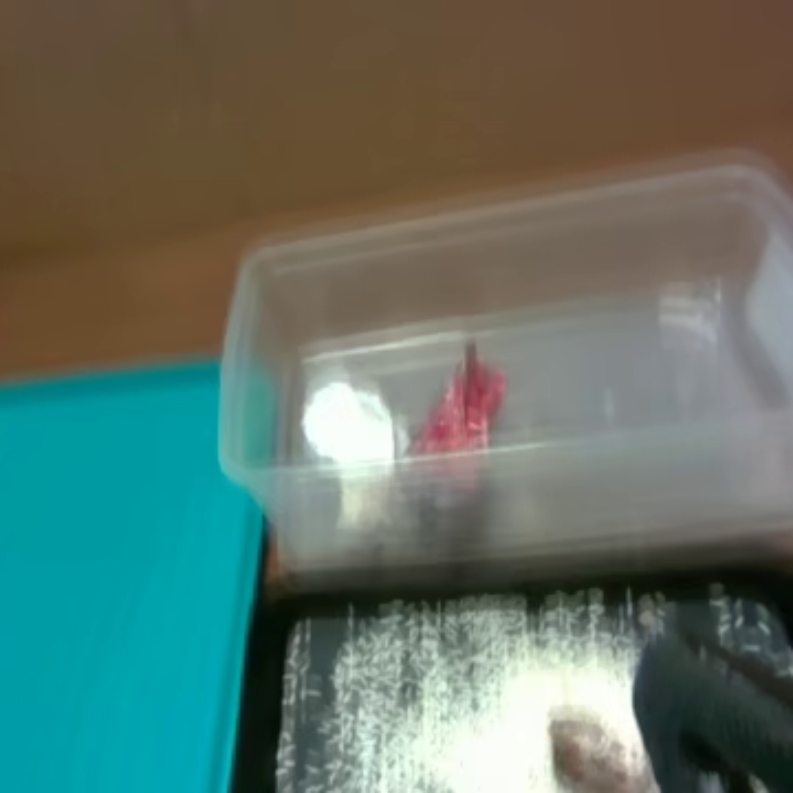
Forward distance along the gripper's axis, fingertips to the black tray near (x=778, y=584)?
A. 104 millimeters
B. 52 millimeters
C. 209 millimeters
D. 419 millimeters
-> C.
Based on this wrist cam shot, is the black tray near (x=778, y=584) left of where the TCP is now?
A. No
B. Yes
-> A.
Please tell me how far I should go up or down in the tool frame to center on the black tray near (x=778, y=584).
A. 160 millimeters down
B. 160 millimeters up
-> A.
